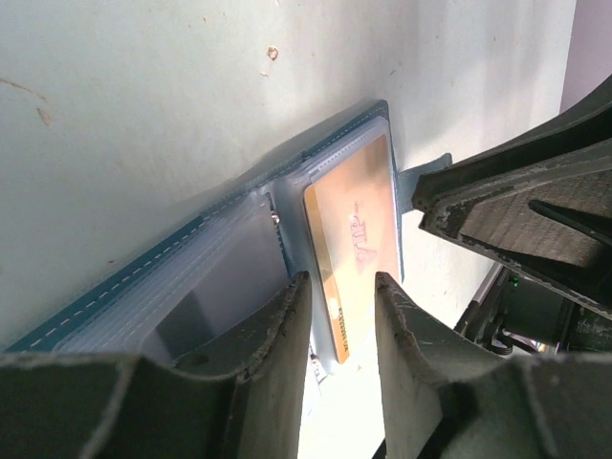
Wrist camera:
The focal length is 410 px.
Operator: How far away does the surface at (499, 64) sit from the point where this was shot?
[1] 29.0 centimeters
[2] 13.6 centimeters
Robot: 1
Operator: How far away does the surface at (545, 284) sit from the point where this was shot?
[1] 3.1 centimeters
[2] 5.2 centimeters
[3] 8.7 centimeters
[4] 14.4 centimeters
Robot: 4
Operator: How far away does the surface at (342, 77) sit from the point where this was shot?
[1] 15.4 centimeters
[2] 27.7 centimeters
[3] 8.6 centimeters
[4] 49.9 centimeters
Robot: 1
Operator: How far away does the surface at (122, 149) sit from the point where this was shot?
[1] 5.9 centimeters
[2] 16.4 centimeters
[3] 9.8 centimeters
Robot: 3
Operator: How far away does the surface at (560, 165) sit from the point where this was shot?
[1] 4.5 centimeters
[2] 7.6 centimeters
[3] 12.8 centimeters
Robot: 3
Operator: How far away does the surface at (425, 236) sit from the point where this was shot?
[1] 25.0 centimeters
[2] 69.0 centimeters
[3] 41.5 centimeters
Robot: 1
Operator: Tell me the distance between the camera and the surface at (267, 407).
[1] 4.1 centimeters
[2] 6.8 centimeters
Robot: 2
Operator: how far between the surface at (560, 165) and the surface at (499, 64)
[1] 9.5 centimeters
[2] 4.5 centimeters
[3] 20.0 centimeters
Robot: 3
